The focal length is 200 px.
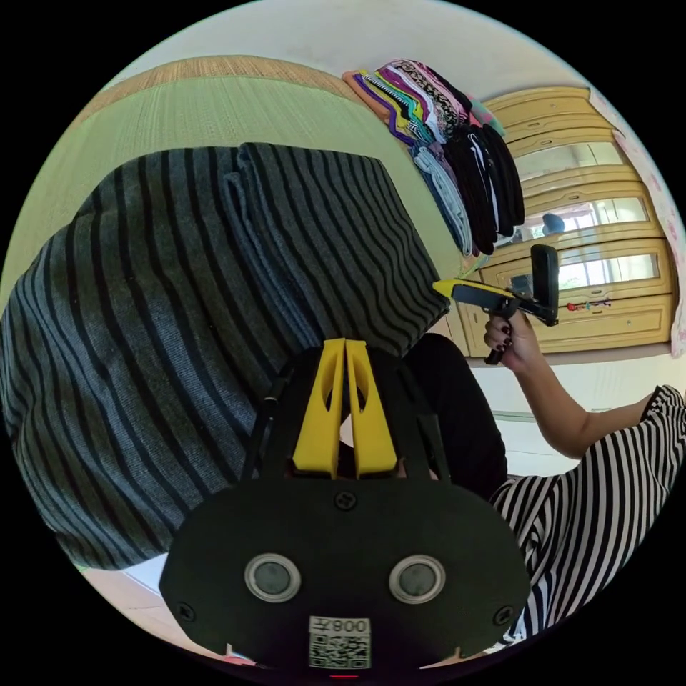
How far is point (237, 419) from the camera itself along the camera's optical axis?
0.15 meters

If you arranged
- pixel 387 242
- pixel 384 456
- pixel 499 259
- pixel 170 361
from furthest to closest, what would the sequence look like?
pixel 499 259 > pixel 387 242 > pixel 170 361 > pixel 384 456

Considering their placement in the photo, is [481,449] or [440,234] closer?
[481,449]

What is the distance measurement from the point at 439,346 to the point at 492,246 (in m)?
0.53

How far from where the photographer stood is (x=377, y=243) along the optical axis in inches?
9.75

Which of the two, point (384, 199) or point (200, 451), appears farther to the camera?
point (384, 199)

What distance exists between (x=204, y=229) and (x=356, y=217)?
181 millimetres

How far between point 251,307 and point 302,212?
118mm

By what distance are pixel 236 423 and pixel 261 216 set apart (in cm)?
19.9

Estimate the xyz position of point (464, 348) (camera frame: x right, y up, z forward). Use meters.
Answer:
(1.199, 0.023, 1.820)

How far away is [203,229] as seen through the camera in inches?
5.76

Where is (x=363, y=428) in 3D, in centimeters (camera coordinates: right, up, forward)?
(0.7, -3.0, 7.3)

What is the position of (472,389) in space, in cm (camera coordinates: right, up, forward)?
(24.6, -7.5, 34.0)

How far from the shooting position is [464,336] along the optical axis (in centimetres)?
175.7

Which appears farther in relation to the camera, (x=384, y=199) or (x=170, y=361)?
(x=384, y=199)

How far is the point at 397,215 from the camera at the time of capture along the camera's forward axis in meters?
0.29

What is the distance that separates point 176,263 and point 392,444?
0.709 ft

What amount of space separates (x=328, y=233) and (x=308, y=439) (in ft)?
0.70

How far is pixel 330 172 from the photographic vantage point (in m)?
0.20

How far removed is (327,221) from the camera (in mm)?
204

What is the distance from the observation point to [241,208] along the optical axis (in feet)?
0.53

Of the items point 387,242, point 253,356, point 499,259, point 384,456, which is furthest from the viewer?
point 499,259

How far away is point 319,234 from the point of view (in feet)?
0.65
